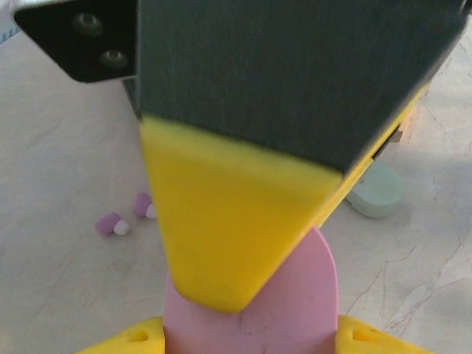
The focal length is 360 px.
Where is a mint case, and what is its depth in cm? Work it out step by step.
Position in the image: (377, 191)
Edges: (362, 214), (394, 171)
Apparent span = sqrt((394 - 362)^2 + (214 - 171)^2) = 54 px
Real span: about 4.4 cm
Distance from the camera = focal length * real span / apparent span = 360 * 4.4 / 54 = 29.3 cm
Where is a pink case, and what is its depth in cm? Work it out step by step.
Position in the image: (253, 325)
Edges: (164, 326), (336, 326)
Apparent span = 336 - 164 = 172 px
Real span: about 3.8 cm
Distance from the camera = focal length * real span / apparent span = 360 * 3.8 / 172 = 8.0 cm
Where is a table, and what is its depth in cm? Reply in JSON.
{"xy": [41, 149], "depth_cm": 36.6}
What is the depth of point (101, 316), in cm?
26.4
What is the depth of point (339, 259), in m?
0.281
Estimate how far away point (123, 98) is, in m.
0.405
